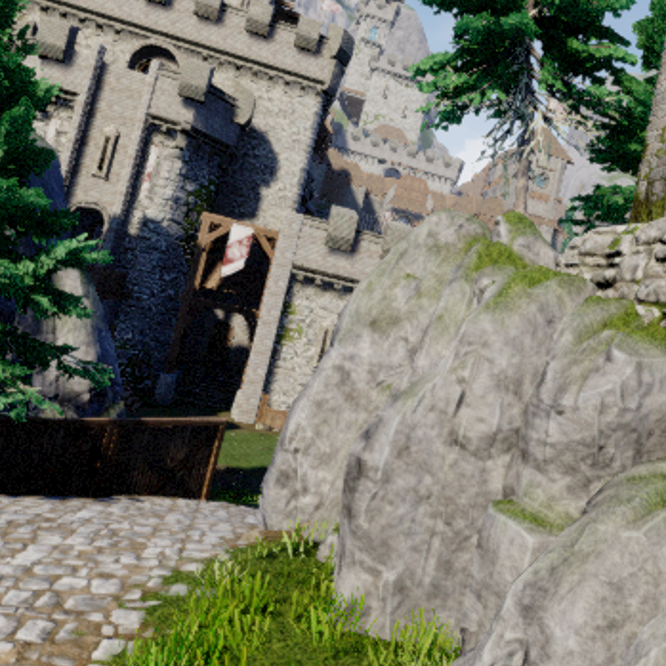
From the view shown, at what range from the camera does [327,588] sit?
286 inches

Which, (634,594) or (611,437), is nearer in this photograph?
(634,594)

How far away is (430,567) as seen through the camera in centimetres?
637

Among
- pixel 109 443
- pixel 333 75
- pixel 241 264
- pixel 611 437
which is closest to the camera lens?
pixel 611 437

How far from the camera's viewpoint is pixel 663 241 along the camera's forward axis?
6.82 meters

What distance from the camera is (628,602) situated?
4.32m

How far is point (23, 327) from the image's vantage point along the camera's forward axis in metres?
16.7

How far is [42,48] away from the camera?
101ft

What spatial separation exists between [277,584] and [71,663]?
2186 millimetres

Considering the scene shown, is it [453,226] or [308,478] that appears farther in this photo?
[453,226]

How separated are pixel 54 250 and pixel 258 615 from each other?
25.6 ft

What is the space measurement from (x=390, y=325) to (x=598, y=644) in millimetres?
6829

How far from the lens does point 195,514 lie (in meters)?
12.3

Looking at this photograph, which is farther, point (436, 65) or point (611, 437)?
point (436, 65)

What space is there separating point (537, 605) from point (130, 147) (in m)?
31.9

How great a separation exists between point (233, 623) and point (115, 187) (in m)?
29.9

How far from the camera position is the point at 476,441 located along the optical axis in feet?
21.1

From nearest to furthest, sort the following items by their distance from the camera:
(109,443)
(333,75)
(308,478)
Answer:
1. (308,478)
2. (109,443)
3. (333,75)

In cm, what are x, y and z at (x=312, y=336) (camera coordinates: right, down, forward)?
(-95, 7, 3190)

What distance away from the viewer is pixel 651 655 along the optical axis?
3676 mm

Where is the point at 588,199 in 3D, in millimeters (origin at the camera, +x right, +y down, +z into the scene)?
(6870, -3606, 15543)

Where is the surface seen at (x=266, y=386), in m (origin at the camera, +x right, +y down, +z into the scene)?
(-3.24, 2.57, 31.74)

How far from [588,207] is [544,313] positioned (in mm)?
8902
